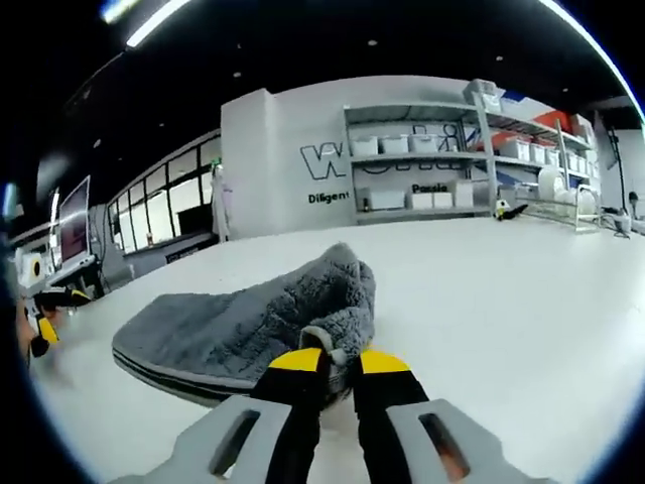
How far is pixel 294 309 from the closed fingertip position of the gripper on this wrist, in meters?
0.047

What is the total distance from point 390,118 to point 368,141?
1.843 feet

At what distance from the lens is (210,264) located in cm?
59.8

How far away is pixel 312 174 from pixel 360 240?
6.842 ft

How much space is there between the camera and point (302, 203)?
2.601 meters

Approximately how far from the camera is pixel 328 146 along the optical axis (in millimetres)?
2414

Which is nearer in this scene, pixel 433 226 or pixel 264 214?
pixel 433 226

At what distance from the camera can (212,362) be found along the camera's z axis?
134 mm

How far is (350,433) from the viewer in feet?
0.316

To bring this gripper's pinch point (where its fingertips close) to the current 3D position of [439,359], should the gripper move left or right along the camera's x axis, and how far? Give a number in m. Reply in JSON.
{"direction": "right", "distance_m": 0.079}

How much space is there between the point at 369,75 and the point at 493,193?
2.148 meters

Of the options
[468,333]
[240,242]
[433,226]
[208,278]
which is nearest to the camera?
[468,333]

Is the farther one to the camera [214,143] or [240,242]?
[214,143]

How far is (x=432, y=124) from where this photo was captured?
84.70 inches

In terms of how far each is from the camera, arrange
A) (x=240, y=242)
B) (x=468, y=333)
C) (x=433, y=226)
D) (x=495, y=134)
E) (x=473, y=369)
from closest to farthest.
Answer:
(x=473, y=369) < (x=468, y=333) < (x=433, y=226) < (x=240, y=242) < (x=495, y=134)

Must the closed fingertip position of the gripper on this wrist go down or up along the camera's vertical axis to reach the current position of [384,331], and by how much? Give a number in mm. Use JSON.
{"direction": "down", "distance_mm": 26}

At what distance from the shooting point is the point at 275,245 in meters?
0.764

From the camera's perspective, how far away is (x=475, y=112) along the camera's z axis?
160.3 cm

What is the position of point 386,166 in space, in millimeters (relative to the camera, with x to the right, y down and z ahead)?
(644, -1017, 2375)

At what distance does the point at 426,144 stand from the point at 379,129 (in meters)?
0.678

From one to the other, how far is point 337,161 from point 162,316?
8.336 feet

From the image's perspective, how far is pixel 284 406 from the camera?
5.6cm

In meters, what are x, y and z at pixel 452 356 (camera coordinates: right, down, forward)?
(0.102, 0.090, 0.146)

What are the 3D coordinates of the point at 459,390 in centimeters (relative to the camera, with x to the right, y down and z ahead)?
(9.0, 10.0, 10.9)

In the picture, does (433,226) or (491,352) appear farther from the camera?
(433,226)

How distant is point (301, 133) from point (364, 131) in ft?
2.572

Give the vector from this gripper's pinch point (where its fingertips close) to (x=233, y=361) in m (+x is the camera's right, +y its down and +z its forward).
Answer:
(-0.087, 0.028, 0.006)
